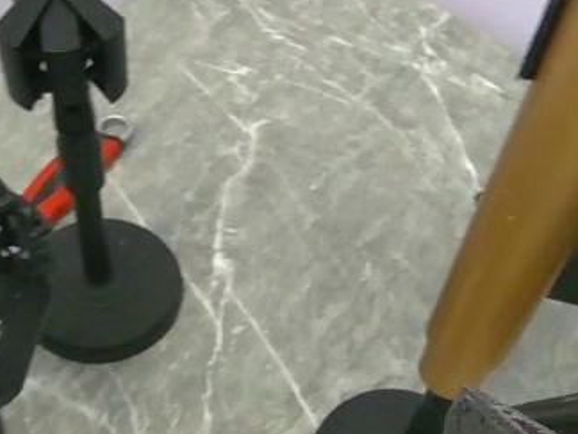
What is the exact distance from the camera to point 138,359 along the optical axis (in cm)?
48.3

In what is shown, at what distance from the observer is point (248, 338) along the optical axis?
503mm

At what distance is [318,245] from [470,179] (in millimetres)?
143

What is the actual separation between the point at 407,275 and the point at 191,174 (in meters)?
0.180

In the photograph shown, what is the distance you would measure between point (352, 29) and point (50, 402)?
0.441 metres

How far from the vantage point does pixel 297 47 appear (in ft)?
2.308

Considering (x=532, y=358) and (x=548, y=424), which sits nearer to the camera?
(x=548, y=424)

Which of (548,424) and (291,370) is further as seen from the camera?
(291,370)

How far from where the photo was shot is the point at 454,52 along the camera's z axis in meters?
0.724

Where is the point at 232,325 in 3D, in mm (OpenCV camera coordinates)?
(-38, 73, 509)

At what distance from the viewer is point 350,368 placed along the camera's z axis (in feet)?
1.630

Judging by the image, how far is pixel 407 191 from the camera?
1.981ft

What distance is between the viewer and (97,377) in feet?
1.550

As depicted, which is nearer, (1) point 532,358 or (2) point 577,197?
(2) point 577,197

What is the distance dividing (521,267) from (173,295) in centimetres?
30.2

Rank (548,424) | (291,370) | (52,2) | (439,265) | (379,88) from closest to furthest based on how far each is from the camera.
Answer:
(548,424) → (52,2) → (291,370) → (439,265) → (379,88)

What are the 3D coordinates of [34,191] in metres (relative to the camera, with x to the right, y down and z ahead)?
(-0.181, -0.017, 0.543)

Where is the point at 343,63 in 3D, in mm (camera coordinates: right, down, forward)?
(46, -131, 696)

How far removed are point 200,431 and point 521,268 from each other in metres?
0.272

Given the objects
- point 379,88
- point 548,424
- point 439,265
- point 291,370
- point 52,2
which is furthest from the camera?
point 379,88

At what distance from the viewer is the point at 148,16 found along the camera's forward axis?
712mm

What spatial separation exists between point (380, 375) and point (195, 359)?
12.1cm

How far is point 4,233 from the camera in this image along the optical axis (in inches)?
12.23
